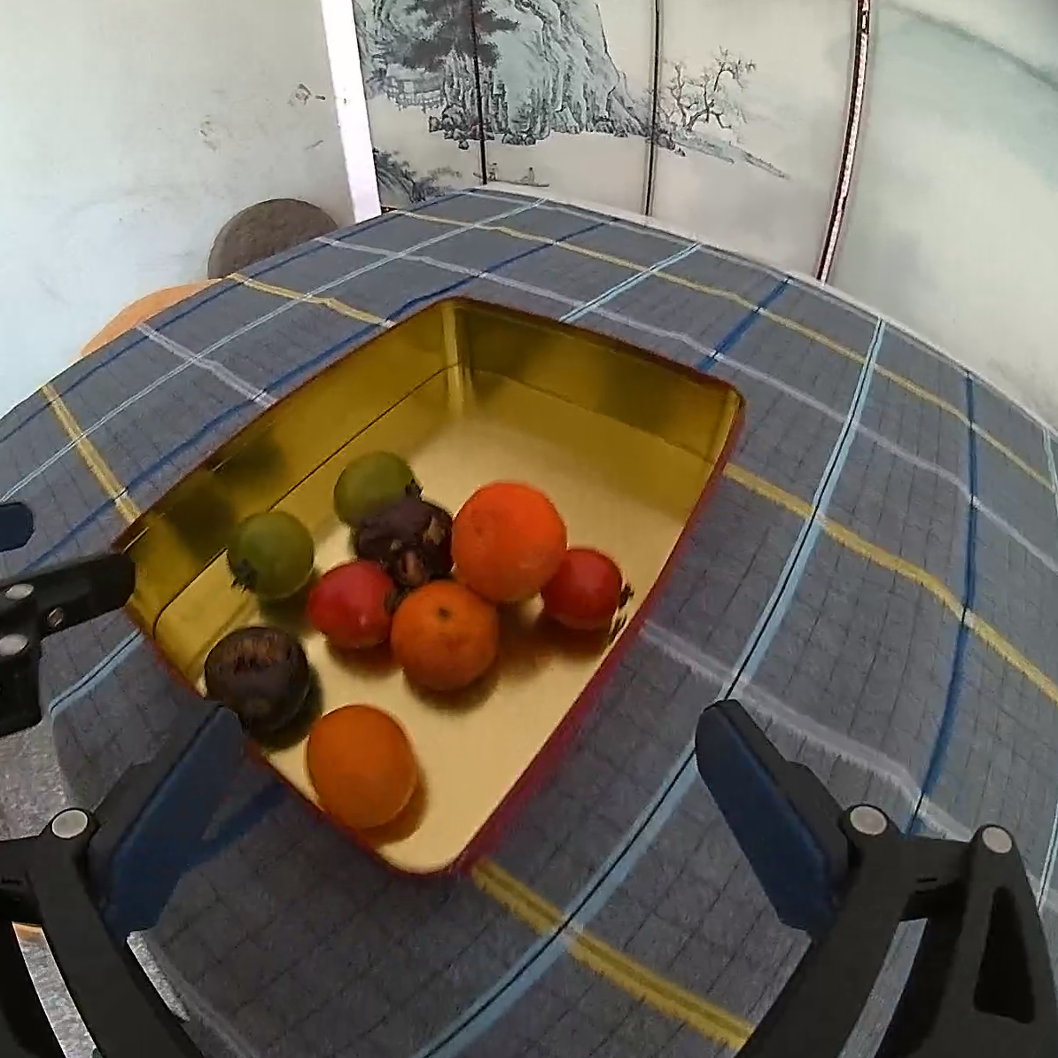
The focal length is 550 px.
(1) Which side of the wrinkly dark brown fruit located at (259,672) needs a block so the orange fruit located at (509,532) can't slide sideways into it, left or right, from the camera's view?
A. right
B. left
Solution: A.
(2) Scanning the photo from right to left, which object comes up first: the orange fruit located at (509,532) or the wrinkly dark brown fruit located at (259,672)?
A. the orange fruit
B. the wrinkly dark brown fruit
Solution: A.
